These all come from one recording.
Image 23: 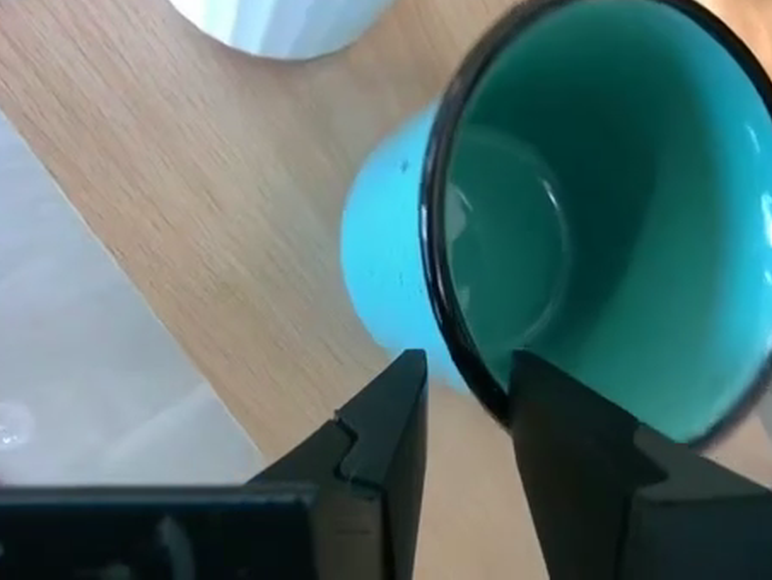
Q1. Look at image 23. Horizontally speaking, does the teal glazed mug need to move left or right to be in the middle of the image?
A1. left

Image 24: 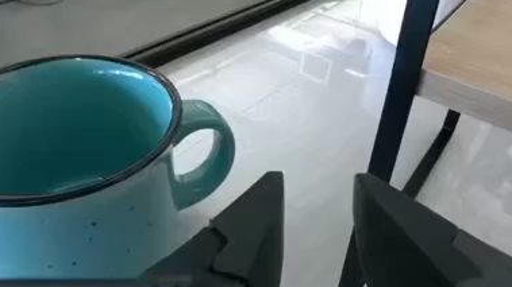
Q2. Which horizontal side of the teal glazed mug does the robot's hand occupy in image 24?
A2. right

